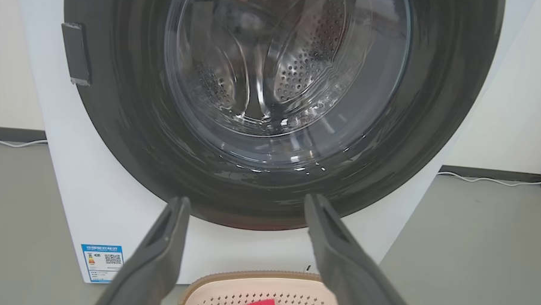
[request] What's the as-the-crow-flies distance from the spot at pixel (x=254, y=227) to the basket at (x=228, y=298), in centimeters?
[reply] A string stretched from the spot at pixel (x=254, y=227) to the basket at (x=228, y=298) would measure 14.8 cm.
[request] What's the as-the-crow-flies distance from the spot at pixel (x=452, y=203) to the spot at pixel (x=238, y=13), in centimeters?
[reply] A string stretched from the spot at pixel (x=452, y=203) to the spot at pixel (x=238, y=13) would measure 110.9 cm.
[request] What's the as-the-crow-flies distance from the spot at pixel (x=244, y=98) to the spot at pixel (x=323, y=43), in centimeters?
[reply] A string stretched from the spot at pixel (x=244, y=98) to the spot at pixel (x=323, y=43) would measure 13.2 cm.
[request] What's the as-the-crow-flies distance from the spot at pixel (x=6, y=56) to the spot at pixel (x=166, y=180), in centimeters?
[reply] A string stretched from the spot at pixel (x=6, y=56) to the spot at pixel (x=166, y=180) would measure 85.0 cm.
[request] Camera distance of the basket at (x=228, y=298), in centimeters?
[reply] The camera is separated from the basket at (x=228, y=298) by 49.2 cm.
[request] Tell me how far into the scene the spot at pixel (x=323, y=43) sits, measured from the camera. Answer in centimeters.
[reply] From the lens, the spot at pixel (x=323, y=43) is about 40.0 cm away.
